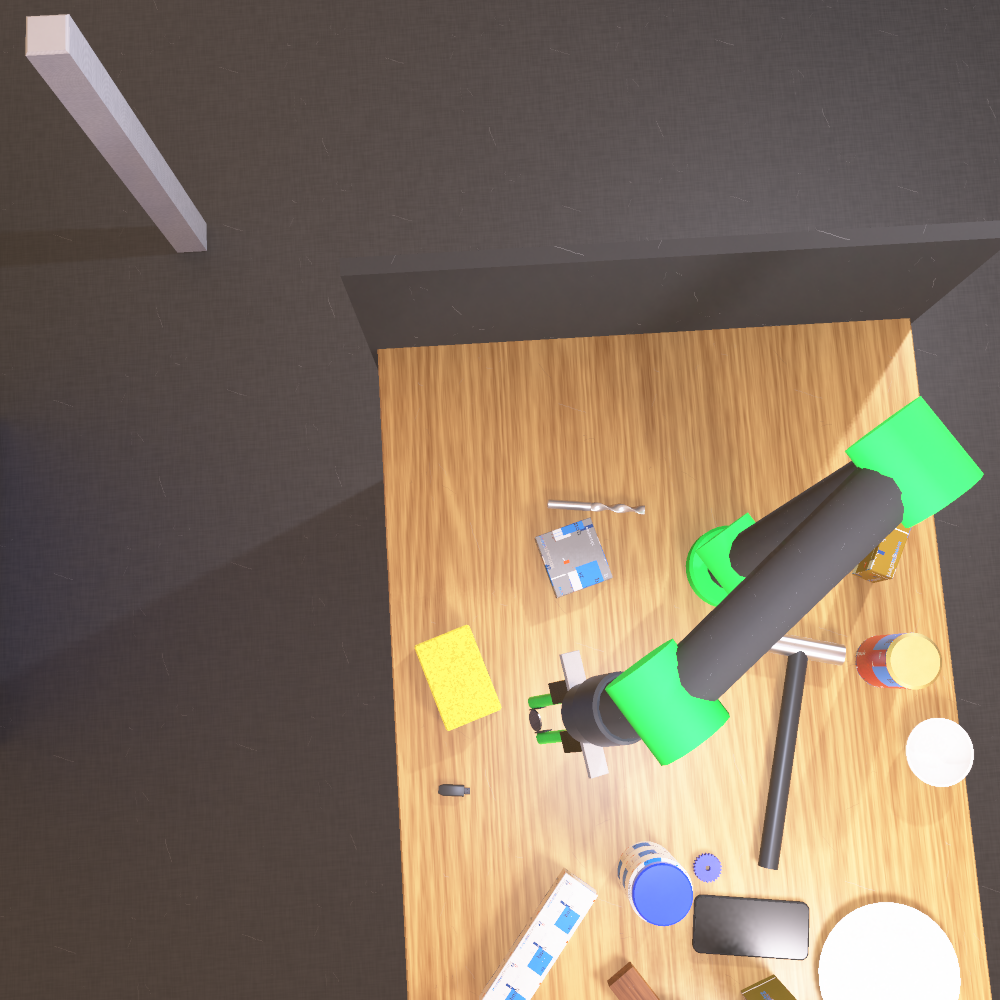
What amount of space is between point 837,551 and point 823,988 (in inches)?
26.48

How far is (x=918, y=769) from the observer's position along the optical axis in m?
1.392

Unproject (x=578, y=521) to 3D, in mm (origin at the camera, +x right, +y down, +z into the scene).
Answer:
(100, 27, 1420)

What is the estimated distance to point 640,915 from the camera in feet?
4.061

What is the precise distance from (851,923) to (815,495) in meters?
0.597

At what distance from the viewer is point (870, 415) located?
1.470 m

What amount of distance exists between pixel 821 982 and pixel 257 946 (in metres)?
1.297

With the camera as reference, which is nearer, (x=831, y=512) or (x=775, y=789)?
(x=831, y=512)

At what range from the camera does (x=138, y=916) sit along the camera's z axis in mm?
2257

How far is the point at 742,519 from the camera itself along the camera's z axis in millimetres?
1310

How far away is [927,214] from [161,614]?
1.888 m

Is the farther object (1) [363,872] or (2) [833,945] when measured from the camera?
(1) [363,872]

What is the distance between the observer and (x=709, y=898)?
1.371 m

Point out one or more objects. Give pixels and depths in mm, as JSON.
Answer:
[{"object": "jar", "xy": [654, 883], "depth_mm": 1241}, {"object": "sponge", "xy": [457, 677], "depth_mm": 1382}]

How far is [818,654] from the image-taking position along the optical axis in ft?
4.589

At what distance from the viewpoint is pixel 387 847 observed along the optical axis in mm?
2279

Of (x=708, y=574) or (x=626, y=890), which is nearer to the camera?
(x=626, y=890)

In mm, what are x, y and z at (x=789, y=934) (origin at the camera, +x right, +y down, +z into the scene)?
(355, 532, 1365)
